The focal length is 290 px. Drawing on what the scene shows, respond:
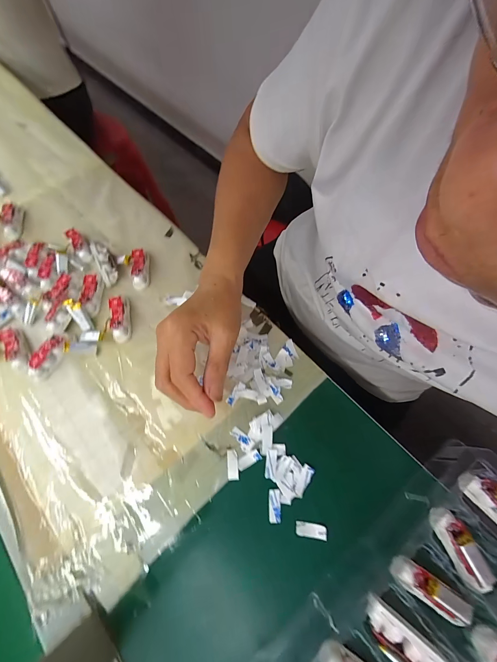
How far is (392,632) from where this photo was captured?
22.8cm

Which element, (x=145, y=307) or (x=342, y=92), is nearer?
(x=342, y=92)

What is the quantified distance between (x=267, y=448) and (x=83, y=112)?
124.6 centimetres

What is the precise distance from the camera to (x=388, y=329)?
1.003ft

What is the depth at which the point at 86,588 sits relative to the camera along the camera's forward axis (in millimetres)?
249

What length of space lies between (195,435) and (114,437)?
0.284ft

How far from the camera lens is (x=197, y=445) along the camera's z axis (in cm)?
30.1

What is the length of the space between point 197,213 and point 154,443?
1.321m

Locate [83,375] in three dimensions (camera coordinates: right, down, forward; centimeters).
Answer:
(-19.2, 5.2, 33.3)

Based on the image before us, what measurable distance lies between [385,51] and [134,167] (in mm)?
1263

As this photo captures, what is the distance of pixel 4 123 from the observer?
0.546 meters

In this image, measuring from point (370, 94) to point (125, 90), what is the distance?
2197mm

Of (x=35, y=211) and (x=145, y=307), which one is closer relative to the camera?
(x=145, y=307)

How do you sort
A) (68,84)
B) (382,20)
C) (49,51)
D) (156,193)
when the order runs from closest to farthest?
(382,20), (49,51), (68,84), (156,193)

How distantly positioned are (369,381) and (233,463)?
25.9 centimetres

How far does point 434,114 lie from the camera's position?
0.562ft

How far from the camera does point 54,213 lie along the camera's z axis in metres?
0.445

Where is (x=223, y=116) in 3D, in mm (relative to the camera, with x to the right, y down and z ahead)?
(-99, -839, 1108)

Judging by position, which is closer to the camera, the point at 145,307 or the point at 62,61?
the point at 145,307

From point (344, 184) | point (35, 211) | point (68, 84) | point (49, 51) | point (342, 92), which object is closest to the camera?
point (342, 92)

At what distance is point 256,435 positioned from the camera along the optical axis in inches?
11.94

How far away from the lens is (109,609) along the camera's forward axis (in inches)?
9.68

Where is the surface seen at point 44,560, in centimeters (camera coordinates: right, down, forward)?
(-18.0, 20.2, 25.4)
